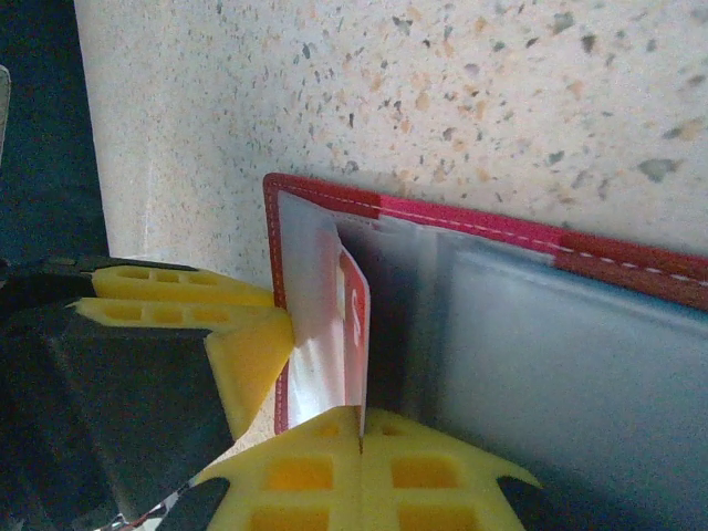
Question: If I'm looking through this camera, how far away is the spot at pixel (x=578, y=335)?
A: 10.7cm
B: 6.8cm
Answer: B

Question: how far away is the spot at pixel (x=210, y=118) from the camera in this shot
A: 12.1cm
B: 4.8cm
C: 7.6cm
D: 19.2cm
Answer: D

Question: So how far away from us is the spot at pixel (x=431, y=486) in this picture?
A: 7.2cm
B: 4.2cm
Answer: A

